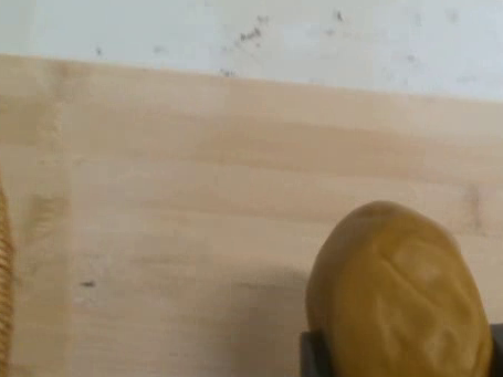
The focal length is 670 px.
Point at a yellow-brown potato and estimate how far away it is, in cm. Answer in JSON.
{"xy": [406, 333], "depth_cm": 16.6}
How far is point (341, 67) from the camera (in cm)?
31.1
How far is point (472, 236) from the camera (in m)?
0.29
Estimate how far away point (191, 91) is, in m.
0.30
